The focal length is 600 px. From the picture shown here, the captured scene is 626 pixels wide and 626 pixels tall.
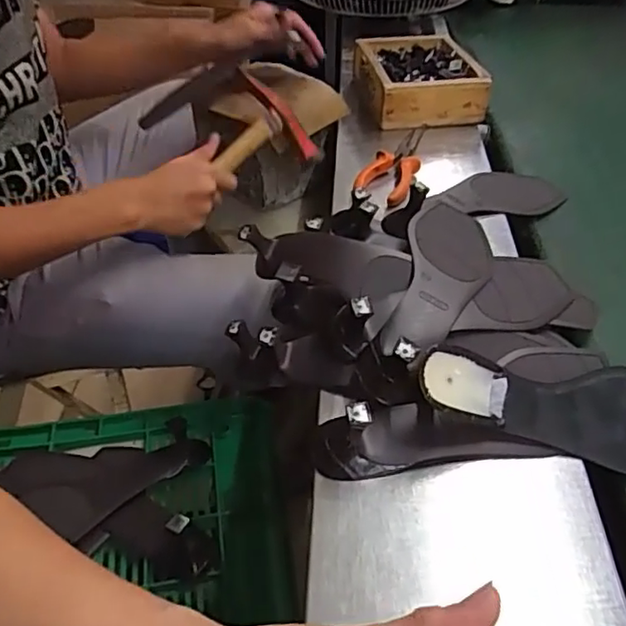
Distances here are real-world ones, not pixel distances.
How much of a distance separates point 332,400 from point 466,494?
129 millimetres

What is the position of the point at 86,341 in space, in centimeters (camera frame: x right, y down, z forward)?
(-26.0, 3.2, 68.9)

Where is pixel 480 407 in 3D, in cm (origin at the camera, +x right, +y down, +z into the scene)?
(12.3, 6.9, 43.4)

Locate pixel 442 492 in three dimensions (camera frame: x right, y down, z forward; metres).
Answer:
(0.091, 0.125, 0.418)

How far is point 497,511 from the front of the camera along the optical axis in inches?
16.25

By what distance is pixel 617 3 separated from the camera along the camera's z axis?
143.3cm

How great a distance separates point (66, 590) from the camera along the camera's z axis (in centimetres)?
26.1

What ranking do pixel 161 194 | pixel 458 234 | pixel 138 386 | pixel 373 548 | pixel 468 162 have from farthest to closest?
pixel 138 386, pixel 468 162, pixel 161 194, pixel 458 234, pixel 373 548

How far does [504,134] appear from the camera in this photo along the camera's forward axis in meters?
0.839

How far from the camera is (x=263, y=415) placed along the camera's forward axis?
728 millimetres

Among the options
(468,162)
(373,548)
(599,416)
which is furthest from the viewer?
(468,162)

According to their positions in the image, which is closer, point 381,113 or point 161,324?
point 161,324

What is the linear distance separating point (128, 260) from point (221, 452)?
0.254 meters

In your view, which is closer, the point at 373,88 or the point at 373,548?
the point at 373,548

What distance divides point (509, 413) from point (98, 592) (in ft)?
0.991

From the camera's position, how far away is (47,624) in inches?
9.86

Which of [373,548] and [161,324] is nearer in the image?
[373,548]

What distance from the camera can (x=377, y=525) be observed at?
0.404 meters

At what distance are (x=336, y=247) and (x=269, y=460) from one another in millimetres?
313

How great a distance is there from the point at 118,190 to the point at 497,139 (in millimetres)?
530

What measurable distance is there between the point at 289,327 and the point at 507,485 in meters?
0.231

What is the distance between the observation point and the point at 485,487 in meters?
0.425

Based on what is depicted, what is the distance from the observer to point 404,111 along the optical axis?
0.801 metres
